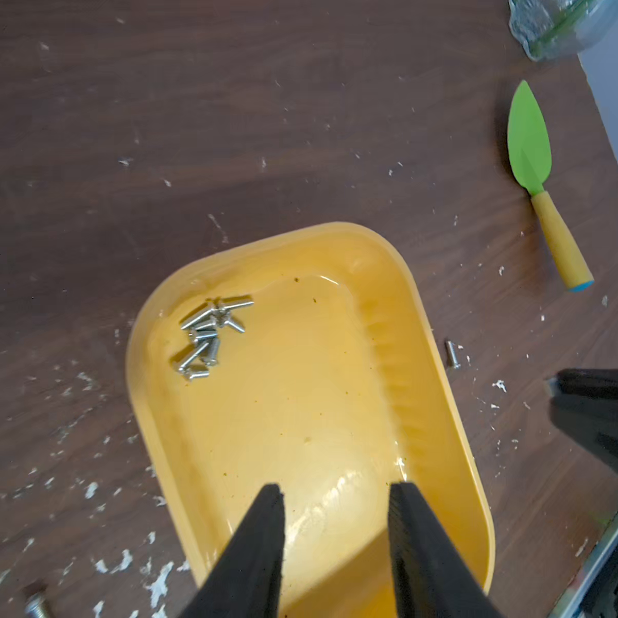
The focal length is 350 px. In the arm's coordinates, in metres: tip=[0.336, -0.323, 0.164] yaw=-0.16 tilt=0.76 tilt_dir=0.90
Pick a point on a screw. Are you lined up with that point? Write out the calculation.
Screw: at (203, 344)
Spot straight below the gripper: (237, 425)
Gap right in the picture ≈ -0.025 m
Gap up in the picture ≈ 0.049 m
Picture right, in the arm's axes = (cos(yaw), sin(yaw)) = (cos(-0.16), sin(-0.16)) = (0.987, -0.159)
Picture up, in the arm's axes = (-sin(yaw), cos(yaw)) = (0.159, 0.987)
Move = gap right × picture right + gap up × picture up = -0.025 × (0.987, -0.159) + 0.049 × (0.159, 0.987) = (-0.017, 0.052) m
New position = tip + move = (0.336, -0.323) + (-0.017, 0.052) = (0.319, -0.271) m
Length of the move = √((-0.017)² + 0.052²) = 0.055 m
Lined up (within 0.02 m)? 0.055 ≥ 0.02, so no
